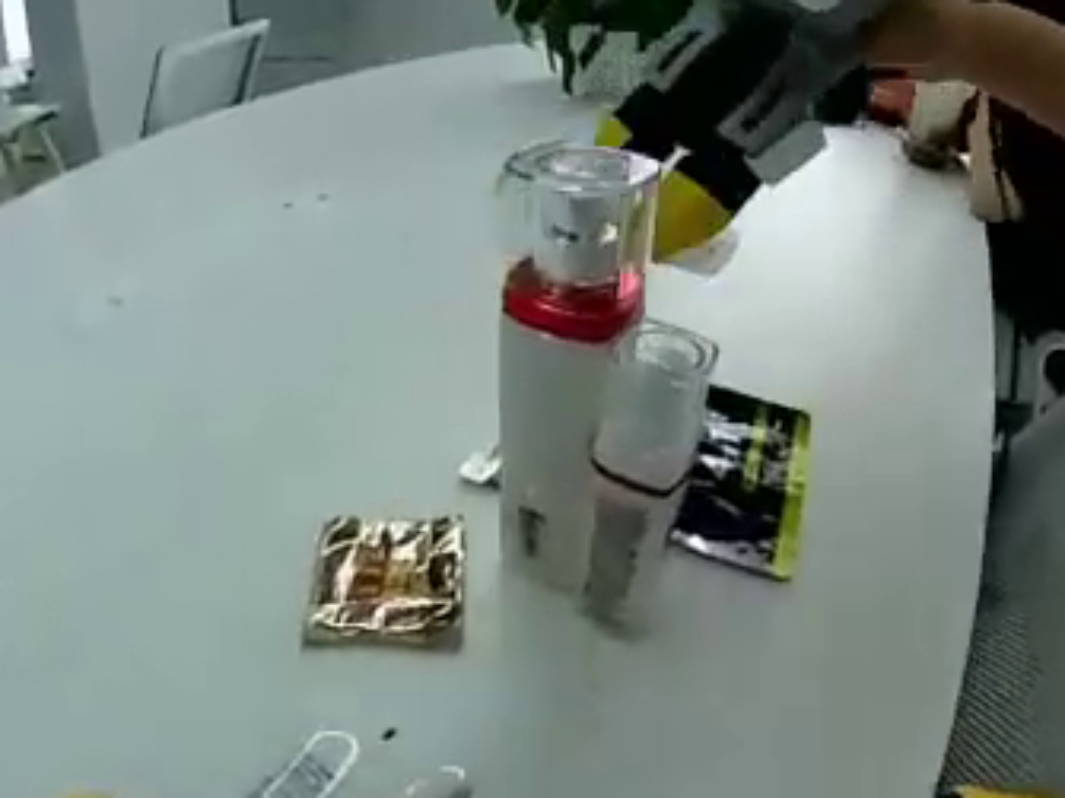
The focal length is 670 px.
If I'm looking through this camera, how far away is the small white bottle at [656, 399]?
0.180 m
What's the actual width across the small white bottle at [656, 399]?
0.029 m
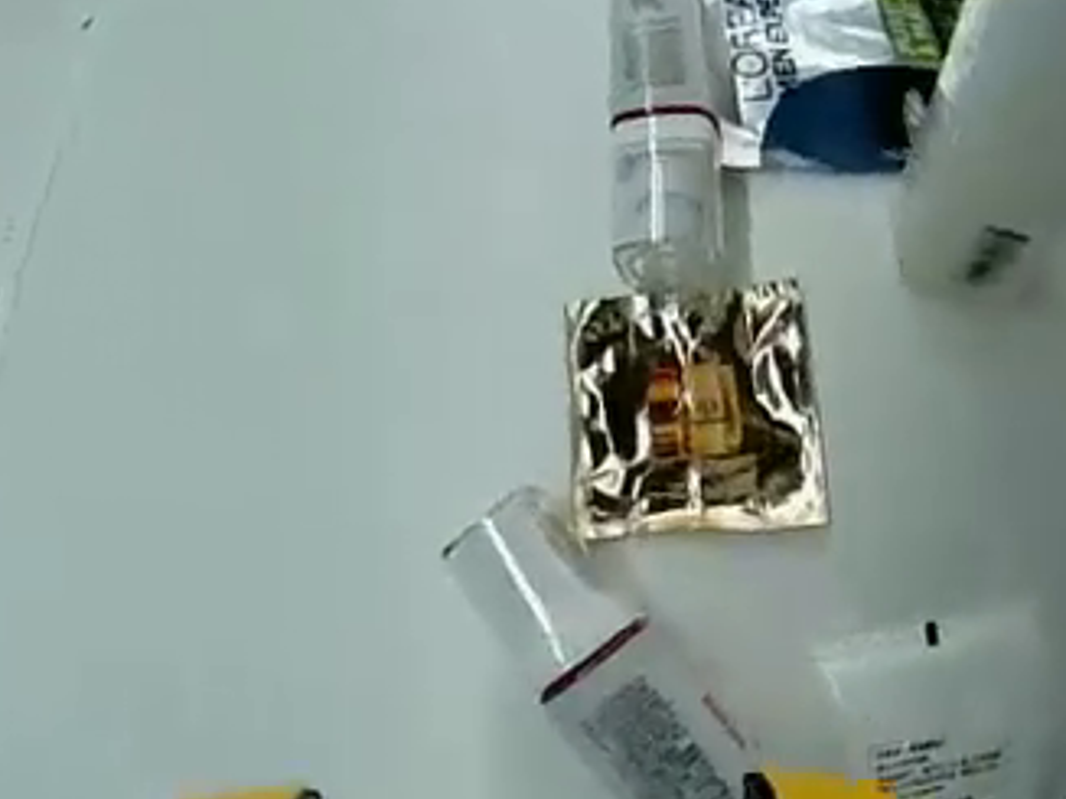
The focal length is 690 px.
If I'm looking through this camera, how far away is the gold foil sachet?
0.171 m
What's the actual width across the gold foil sachet?
0.062 m
